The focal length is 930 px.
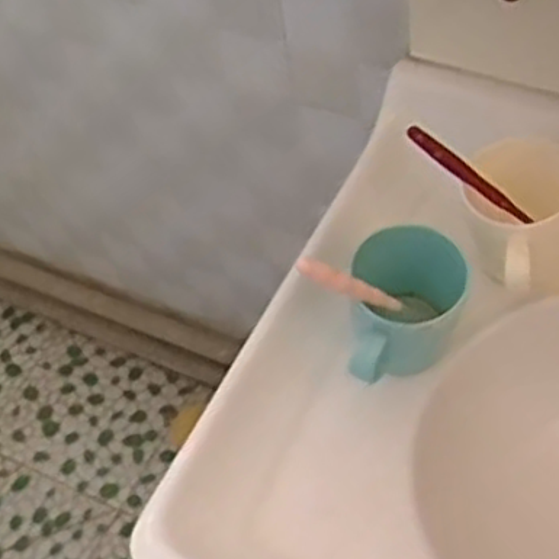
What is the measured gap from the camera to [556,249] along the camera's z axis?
696 millimetres

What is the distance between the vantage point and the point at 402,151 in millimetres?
739

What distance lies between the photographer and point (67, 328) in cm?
171.7

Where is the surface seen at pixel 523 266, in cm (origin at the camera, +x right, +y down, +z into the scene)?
(17.8, -0.9, 67.2)

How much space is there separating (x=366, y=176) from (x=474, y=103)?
0.111 meters

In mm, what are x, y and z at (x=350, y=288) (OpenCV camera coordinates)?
(49, 6, 635)

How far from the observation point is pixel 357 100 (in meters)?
0.896

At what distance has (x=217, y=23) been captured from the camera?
2.950 feet

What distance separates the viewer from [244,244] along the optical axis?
119.1 cm

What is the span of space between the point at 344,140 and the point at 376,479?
0.383 m

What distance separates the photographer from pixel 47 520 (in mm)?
1533

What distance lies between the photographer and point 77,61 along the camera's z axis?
1105 millimetres

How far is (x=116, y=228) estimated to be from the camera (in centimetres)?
136.0

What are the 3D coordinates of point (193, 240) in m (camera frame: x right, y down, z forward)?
(-0.114, -0.052, 1.262)

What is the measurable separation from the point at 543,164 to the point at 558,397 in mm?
185

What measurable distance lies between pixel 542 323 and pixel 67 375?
1.131m
